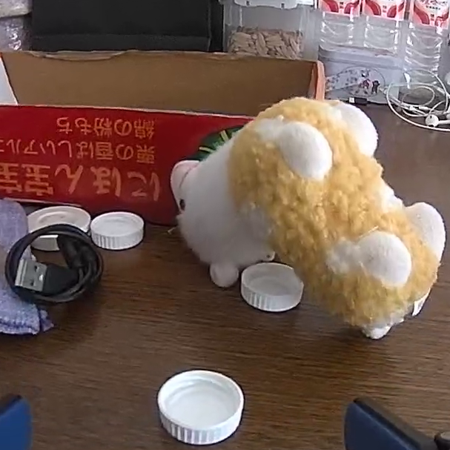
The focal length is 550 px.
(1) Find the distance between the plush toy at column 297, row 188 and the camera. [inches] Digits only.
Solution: 7.8
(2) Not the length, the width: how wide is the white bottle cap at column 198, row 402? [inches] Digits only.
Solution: 1.2
